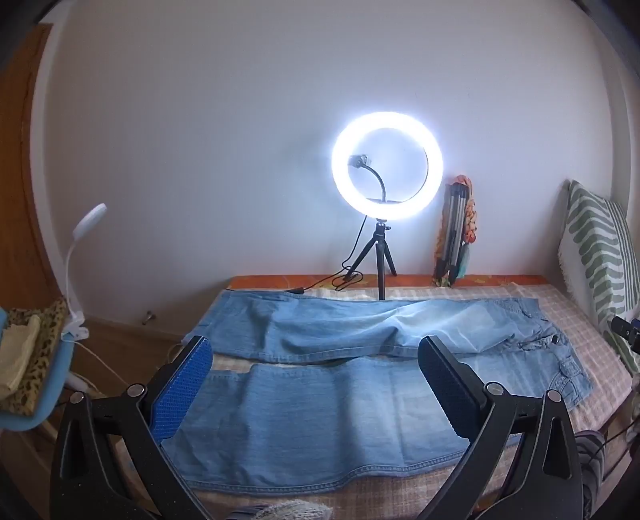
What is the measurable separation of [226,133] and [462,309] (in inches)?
28.75

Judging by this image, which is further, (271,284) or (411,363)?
(271,284)

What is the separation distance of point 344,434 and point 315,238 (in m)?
0.501

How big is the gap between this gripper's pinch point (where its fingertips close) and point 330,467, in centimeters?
23.9

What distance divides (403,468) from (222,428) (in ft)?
0.834

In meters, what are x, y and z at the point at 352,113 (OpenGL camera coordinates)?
(0.091, 0.363, -0.509)

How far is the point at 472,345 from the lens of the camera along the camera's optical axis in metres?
0.383

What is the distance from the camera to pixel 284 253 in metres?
0.699

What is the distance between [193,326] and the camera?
880 mm

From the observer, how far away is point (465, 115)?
462 millimetres

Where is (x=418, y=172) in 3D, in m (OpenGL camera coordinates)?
(0.257, 0.231, -0.545)

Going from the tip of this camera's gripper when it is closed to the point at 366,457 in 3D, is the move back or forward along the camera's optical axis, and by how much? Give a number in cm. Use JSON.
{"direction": "forward", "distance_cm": 9.4}

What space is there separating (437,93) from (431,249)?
43.1 cm

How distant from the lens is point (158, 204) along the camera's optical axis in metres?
0.658

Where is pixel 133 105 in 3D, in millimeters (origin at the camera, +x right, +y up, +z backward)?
(-578, 510, -499)

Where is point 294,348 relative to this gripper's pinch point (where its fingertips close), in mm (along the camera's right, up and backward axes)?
(-34, -110, -287)

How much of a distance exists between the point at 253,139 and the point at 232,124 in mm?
75

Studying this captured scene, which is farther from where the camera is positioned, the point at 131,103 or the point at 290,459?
the point at 131,103

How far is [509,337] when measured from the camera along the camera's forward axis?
0.361 meters

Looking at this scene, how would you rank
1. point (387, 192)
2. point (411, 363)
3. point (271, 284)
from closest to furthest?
point (411, 363) < point (387, 192) < point (271, 284)

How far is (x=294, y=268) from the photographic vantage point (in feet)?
2.357

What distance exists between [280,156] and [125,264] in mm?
750

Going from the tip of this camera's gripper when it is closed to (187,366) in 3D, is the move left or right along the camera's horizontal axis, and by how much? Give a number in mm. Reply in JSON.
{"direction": "left", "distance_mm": 51}

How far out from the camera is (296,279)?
27.88 inches

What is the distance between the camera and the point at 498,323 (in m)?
0.424

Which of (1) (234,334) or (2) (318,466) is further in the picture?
(1) (234,334)

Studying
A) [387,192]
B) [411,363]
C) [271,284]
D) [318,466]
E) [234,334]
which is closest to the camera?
[318,466]
